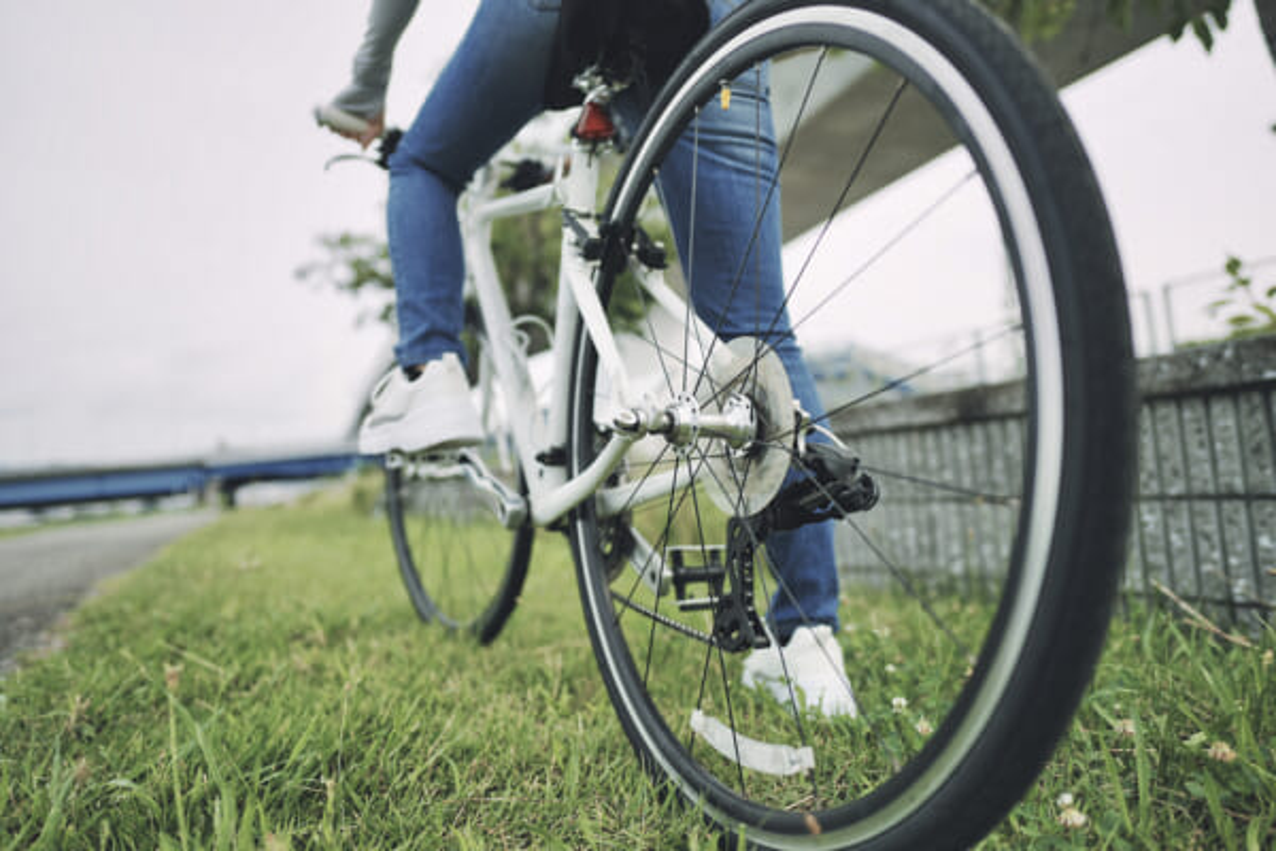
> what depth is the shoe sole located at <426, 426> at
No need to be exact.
5 ft
